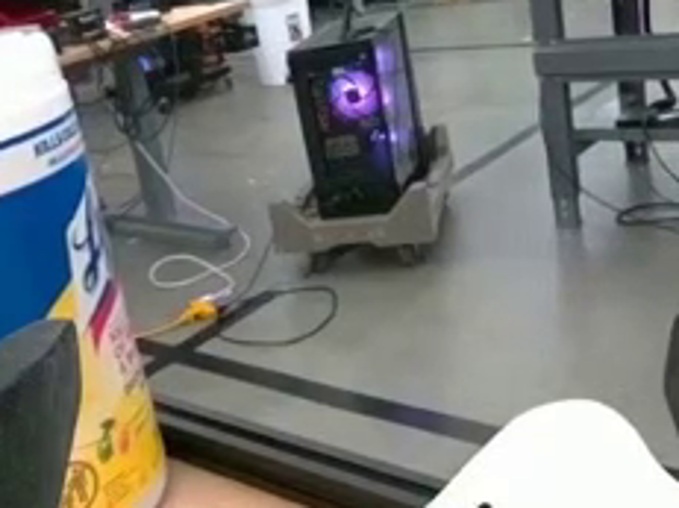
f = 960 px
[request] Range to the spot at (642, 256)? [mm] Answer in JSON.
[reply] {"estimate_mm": 2412}
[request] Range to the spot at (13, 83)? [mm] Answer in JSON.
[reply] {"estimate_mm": 322}
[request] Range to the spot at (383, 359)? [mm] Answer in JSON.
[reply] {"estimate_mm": 2142}
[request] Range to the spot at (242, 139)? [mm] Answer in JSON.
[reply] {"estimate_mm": 3924}
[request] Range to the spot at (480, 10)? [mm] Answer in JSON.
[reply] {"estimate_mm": 4761}
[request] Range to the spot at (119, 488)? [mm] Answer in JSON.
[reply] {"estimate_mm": 393}
